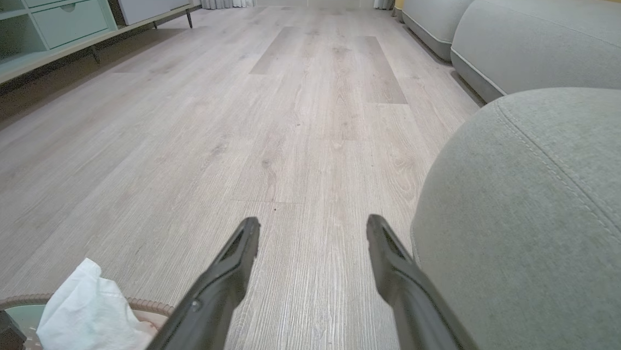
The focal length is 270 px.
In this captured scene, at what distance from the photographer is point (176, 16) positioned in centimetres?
276.0

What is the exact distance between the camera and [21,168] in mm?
799

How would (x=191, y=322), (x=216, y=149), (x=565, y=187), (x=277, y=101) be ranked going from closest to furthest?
1. (x=191, y=322)
2. (x=565, y=187)
3. (x=216, y=149)
4. (x=277, y=101)

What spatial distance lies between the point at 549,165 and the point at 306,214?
481mm

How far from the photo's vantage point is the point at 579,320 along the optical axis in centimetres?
15.0

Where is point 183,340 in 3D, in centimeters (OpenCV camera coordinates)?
(-3.0, 3.9, 6.3)

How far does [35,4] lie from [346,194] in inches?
56.81

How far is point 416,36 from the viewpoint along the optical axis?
2123 millimetres

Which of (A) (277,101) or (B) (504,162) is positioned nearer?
(B) (504,162)

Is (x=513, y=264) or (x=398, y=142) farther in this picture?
(x=398, y=142)

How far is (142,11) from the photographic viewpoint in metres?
1.685

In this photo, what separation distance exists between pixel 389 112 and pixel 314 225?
2.125ft

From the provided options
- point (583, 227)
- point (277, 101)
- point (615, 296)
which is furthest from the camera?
point (277, 101)

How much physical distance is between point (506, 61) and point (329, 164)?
706 mm

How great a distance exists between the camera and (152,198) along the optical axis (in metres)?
0.687

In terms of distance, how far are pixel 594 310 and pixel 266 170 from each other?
2.275ft

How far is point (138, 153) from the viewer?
2.785 feet

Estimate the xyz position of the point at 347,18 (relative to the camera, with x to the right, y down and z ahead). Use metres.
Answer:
(0.371, -1.574, 2.791)

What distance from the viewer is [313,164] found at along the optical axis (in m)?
0.794

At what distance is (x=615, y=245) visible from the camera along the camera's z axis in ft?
0.493

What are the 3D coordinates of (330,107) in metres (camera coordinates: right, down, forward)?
(0.082, -0.268, 1.105)

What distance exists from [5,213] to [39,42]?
0.871 metres
